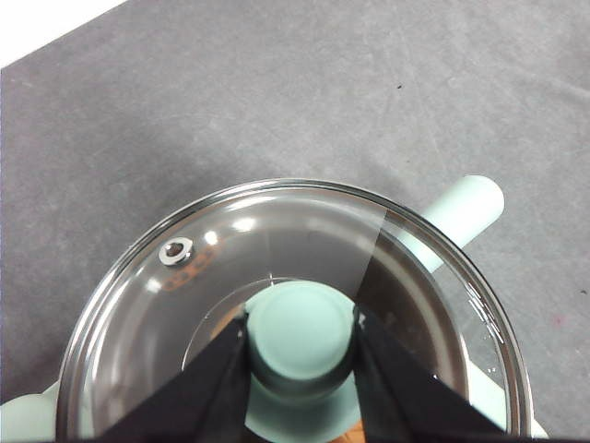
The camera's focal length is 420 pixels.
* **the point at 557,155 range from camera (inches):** 15.9
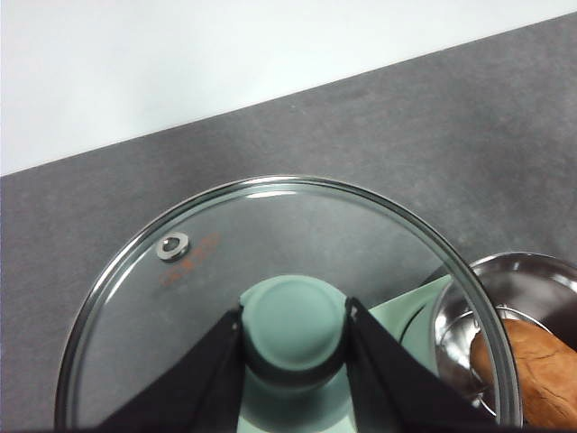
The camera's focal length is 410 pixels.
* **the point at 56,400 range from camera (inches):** 5.5
